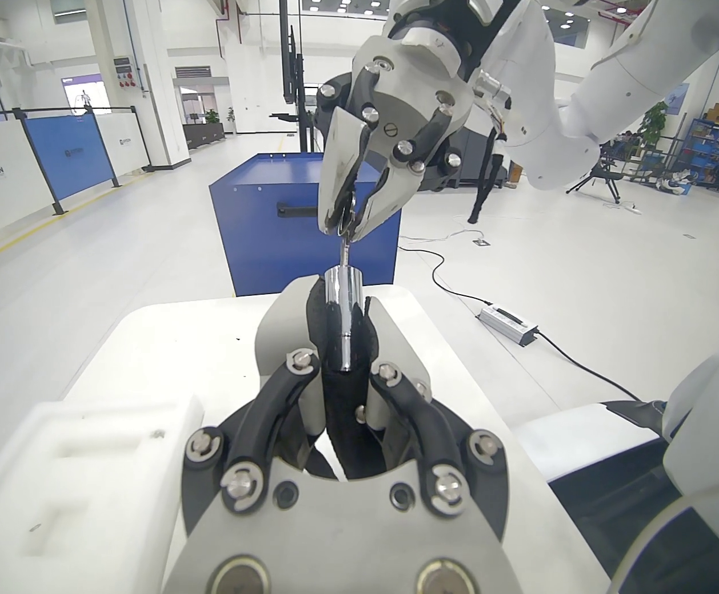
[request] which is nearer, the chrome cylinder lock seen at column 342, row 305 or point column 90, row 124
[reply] the chrome cylinder lock seen at column 342, row 305
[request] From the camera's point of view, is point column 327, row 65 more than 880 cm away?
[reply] no
